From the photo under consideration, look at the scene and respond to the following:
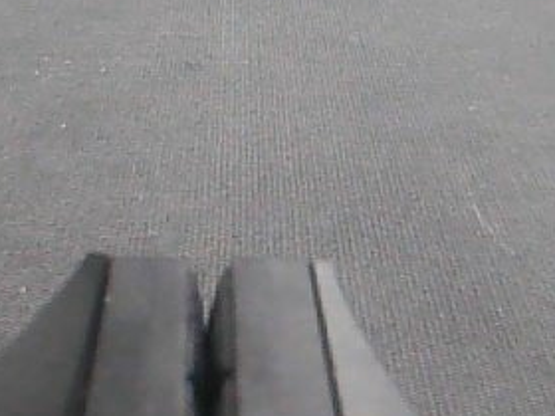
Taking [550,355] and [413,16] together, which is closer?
[550,355]

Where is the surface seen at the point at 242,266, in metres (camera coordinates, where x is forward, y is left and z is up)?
(0.112, 0.004, -0.007)

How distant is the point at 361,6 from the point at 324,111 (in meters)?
0.138

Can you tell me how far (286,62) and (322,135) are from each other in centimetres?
7.9

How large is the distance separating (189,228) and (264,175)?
5.1 cm

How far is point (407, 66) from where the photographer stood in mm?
499

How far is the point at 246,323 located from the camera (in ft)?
0.333

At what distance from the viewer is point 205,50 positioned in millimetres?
502

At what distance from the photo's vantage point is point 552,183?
0.409m

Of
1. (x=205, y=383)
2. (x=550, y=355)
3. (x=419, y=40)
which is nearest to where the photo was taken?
(x=205, y=383)

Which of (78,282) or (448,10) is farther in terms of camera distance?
(448,10)

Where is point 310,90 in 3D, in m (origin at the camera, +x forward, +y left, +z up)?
(0.469, -0.016, 0.057)

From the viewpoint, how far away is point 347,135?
432 mm

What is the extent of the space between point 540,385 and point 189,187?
0.492 feet

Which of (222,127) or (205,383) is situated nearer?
(205,383)

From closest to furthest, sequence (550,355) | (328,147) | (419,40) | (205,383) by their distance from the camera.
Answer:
(205,383) → (550,355) → (328,147) → (419,40)

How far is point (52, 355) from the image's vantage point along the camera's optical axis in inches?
3.72

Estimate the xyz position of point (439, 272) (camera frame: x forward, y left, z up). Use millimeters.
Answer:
(348, -55, -22)

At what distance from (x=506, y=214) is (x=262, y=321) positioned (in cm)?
29.6

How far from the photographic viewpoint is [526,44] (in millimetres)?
531

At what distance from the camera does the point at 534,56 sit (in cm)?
51.8

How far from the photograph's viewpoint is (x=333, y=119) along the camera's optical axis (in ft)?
1.457
